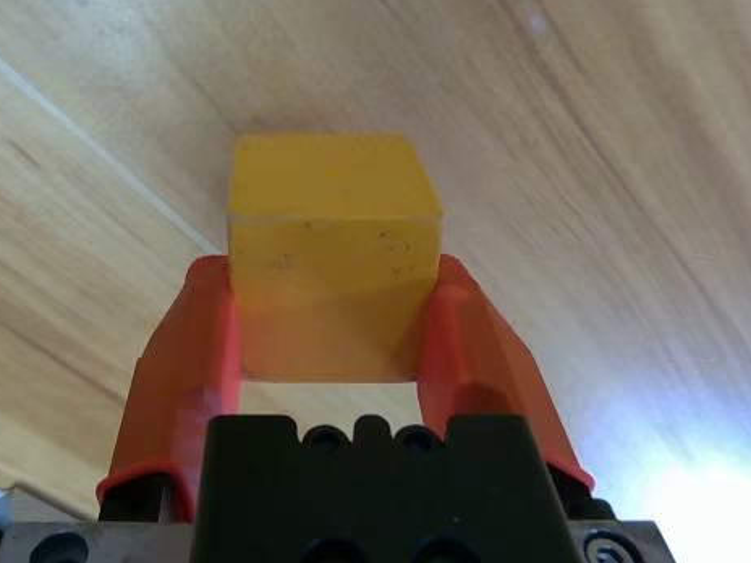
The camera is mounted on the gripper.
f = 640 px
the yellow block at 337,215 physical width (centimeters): 4
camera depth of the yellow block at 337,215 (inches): 5
